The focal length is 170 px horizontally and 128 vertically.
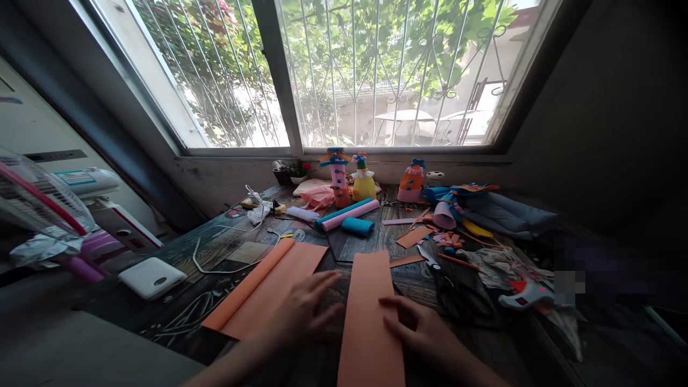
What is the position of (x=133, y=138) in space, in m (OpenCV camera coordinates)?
(-1.437, -0.480, 1.151)

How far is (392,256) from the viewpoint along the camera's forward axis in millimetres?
423

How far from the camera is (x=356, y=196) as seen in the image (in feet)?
2.33

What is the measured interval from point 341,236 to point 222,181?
1.24 meters

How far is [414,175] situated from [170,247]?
2.787 feet

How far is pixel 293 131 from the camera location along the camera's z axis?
2.743ft

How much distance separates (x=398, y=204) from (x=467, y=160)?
398 mm

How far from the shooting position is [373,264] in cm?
35.4

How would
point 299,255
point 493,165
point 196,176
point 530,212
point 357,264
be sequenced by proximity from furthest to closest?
1. point 196,176
2. point 493,165
3. point 530,212
4. point 299,255
5. point 357,264

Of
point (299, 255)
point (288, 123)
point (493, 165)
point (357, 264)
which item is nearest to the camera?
point (357, 264)

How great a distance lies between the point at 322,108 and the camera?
3.49m

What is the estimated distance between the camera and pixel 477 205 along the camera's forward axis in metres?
0.58

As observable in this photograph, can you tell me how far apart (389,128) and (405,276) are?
12.405 ft

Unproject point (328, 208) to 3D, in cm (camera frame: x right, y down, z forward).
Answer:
(-6.2, 9.1, 67.1)

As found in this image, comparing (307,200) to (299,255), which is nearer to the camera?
(299,255)

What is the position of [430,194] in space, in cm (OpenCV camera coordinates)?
(33.1, 1.3, 64.3)

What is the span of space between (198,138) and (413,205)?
1684 mm

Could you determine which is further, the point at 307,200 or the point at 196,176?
the point at 196,176

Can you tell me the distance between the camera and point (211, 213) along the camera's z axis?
1.56 m

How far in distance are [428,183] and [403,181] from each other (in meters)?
0.17

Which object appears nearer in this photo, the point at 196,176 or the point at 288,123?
the point at 288,123

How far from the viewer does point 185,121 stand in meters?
1.21

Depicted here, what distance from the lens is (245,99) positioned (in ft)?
7.74
